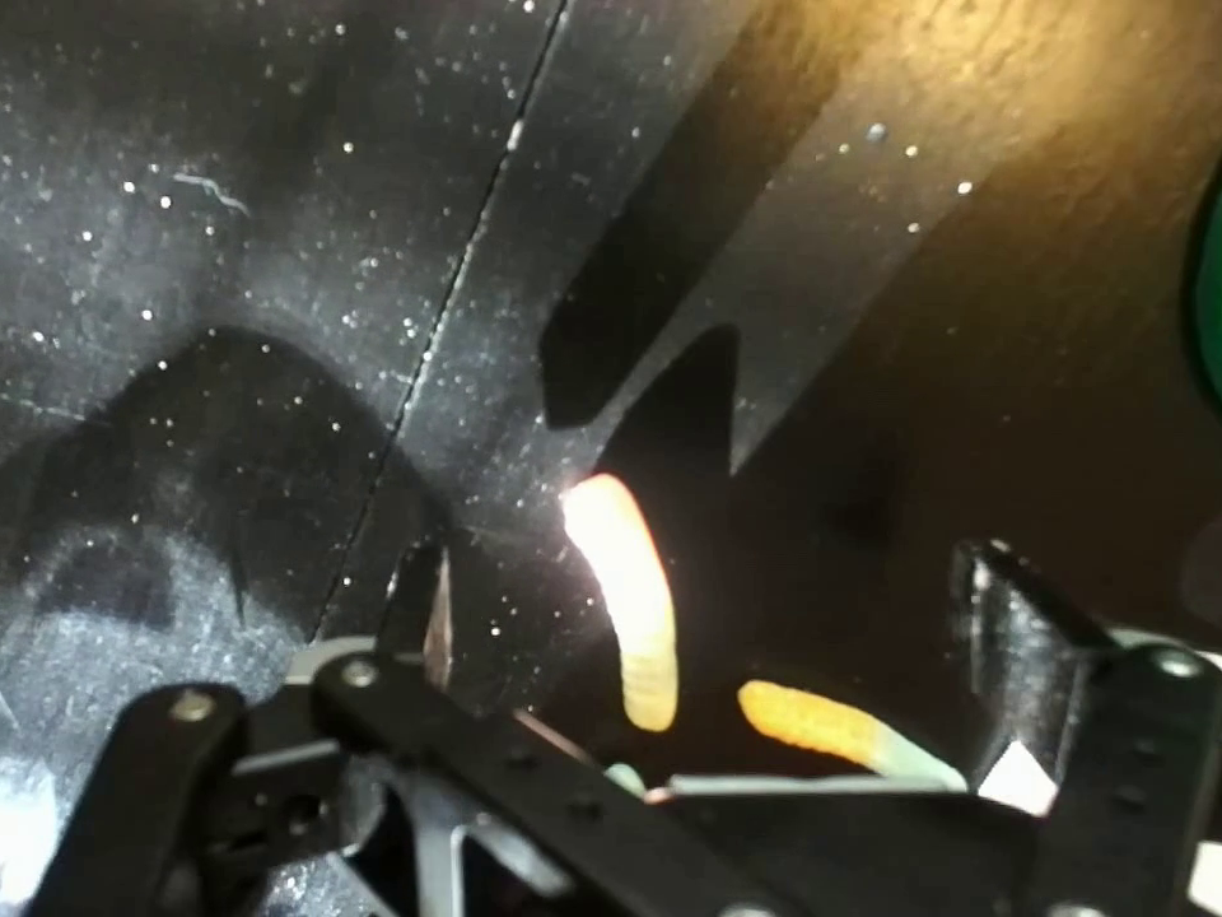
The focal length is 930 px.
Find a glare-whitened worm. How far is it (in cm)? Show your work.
Location: (637, 597)
Endpoints: (607, 610), (670, 589)
Span in the image = √((670 − 607)² + (610 − 589)²) = 66 px
Real span ≈ 1.2 cm
Depth = focal length × real span / span in the image = 930 × 1.2 / 66 = 16.9 cm
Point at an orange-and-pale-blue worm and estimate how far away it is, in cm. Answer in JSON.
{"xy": [839, 727], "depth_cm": 18.4}
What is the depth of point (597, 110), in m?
0.144
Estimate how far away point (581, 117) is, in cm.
14.4
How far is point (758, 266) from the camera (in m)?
0.154
